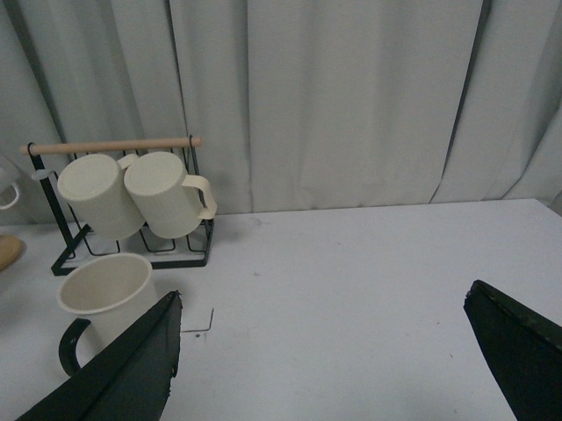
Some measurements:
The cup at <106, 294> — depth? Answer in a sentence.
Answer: The camera is separated from the cup at <106, 294> by 415 millimetres.
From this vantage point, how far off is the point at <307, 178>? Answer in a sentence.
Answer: Measured from the camera, the point at <307, 178> is 609 millimetres away.
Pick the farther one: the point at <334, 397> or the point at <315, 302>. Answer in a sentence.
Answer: Given the point at <334, 397> and the point at <315, 302>, the farther one from the lens is the point at <315, 302>.
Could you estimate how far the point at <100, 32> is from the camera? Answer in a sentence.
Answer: The point at <100, 32> has a depth from the camera of 460 millimetres.
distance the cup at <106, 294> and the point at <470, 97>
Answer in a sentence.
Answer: The point at <470, 97> lies at a distance from the cup at <106, 294> of about 575 millimetres.
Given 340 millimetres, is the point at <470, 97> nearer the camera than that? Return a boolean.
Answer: false
